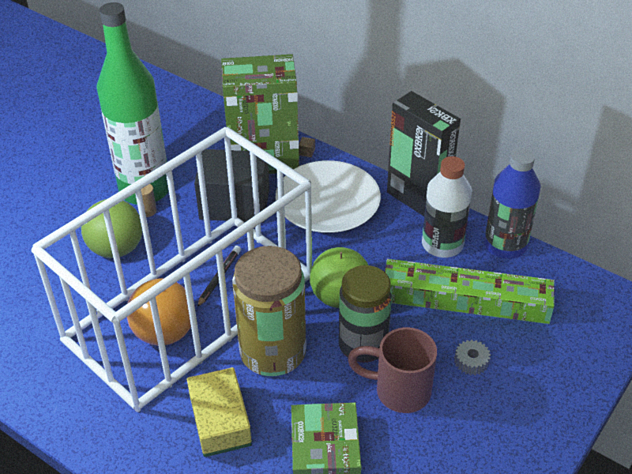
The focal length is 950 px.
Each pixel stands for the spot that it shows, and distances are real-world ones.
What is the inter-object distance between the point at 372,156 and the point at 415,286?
28.45 inches

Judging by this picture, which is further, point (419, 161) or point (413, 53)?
point (413, 53)

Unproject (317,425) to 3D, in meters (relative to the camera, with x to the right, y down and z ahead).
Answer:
(0.002, 0.213, 1.071)

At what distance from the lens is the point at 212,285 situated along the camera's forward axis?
1.246m

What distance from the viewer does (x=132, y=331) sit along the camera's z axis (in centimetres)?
120.4

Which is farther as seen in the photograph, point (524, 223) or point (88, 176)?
point (88, 176)

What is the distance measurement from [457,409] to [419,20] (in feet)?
2.485

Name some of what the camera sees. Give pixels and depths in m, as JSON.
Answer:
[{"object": "jar", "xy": [270, 310], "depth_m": 1.059}, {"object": "box", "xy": [325, 438], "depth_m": 1.059}]

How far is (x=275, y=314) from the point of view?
1066mm

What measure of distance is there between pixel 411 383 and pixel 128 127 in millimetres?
513

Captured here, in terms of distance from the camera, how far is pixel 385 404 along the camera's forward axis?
112.2 cm

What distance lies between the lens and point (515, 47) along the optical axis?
5.018 feet

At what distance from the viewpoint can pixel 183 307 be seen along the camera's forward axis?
115.1cm

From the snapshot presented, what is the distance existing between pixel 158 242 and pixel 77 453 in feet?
1.112

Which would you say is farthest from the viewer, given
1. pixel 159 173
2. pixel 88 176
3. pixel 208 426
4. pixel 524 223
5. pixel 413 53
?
pixel 413 53

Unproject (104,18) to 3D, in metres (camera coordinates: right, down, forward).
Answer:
(-0.262, -0.271, 1.174)

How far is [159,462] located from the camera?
1071 mm

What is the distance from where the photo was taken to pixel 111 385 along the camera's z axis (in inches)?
44.60
